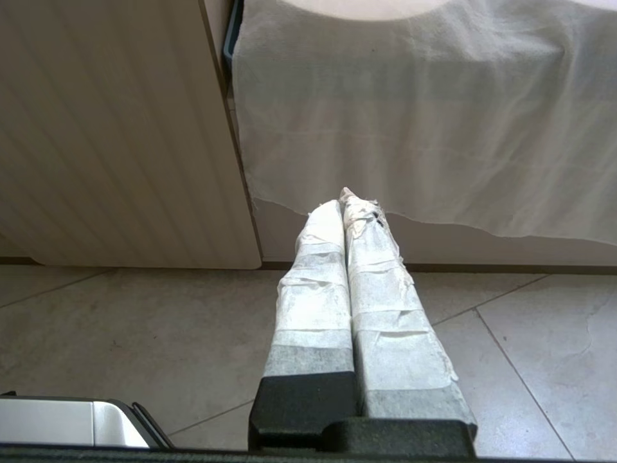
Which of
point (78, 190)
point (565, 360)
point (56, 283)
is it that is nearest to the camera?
point (78, 190)

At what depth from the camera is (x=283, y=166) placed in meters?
0.496

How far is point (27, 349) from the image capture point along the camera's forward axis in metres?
0.702

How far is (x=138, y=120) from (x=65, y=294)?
0.479 metres

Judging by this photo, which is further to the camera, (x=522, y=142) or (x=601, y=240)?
(x=601, y=240)

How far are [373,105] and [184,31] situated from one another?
0.191 metres

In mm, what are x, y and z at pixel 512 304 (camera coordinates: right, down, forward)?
(357, 129, 718)

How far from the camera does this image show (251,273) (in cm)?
76.7

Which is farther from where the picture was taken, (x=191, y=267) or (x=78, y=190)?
(x=191, y=267)

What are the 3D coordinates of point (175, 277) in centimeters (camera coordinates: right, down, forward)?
(-24.9, 8.7, 76.7)

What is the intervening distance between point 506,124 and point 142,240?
1.763ft

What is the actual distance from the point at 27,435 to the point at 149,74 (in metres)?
0.380

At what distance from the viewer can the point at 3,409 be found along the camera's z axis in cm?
42.1

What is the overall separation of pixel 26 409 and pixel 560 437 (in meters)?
0.709

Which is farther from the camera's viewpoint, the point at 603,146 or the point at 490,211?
the point at 490,211

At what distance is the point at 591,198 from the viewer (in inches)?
20.36

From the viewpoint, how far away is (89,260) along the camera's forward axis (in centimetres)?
71.3

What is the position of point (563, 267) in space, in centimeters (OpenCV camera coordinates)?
(45.0, 6.3, 72.0)

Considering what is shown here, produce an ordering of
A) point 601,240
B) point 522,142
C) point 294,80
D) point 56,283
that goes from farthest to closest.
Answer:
1. point 56,283
2. point 601,240
3. point 522,142
4. point 294,80

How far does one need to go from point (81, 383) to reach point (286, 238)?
415 millimetres

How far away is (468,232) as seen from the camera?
623 mm

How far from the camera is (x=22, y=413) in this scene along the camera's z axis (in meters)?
0.418

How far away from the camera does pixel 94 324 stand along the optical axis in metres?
0.723
